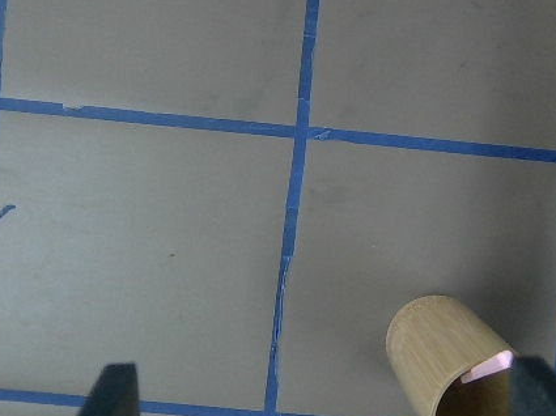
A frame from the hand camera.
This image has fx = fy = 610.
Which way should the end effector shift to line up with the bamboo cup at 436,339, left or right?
Easy: right.

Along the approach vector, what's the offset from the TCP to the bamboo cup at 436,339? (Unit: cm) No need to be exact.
The bamboo cup at 436,339 is 25 cm ahead.

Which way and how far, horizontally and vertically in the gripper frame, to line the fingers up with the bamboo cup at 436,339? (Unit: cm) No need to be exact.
Go 10 cm right and 10 cm down.

